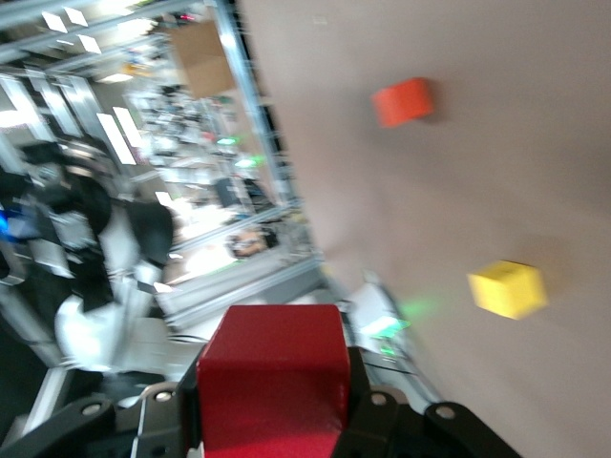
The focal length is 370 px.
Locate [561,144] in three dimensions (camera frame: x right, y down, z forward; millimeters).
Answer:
(233, -79, 336)

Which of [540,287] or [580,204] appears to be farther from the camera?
[540,287]

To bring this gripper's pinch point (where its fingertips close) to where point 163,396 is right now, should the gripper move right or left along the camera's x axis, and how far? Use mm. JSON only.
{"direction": "left", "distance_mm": 35}

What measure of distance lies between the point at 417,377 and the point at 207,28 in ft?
6.699

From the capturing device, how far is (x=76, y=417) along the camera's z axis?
0.341 ft

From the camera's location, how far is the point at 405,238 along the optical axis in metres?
0.743

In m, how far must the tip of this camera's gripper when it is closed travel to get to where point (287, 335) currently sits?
0.040

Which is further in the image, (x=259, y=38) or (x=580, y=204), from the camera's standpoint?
(x=259, y=38)

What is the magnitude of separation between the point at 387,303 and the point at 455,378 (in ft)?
0.818

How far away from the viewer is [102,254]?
45.3cm

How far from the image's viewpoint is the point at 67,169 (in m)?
0.414

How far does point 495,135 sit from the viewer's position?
41.0 centimetres

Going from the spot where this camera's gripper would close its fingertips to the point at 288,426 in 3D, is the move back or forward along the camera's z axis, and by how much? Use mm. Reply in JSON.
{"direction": "back", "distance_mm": 45}

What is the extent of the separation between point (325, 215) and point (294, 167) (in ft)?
0.952

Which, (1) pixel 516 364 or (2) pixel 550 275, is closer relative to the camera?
(2) pixel 550 275

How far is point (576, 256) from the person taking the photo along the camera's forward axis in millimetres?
370

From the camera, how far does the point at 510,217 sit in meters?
0.437

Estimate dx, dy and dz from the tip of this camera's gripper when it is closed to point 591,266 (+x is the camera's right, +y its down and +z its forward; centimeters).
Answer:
(28.8, -2.4, 19.5)

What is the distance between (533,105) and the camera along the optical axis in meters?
0.348

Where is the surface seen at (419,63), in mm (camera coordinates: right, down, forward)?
(147, -220, 482)

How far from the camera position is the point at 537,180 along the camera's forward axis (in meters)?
0.379

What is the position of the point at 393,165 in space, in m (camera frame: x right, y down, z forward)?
(0.154, -0.117, 0.665)

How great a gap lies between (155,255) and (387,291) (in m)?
0.665

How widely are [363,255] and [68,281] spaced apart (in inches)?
29.75

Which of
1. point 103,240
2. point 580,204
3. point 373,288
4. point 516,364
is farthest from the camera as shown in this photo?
point 373,288

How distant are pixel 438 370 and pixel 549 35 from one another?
74.4cm

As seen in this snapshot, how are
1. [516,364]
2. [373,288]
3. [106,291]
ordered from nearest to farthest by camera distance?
[106,291], [516,364], [373,288]
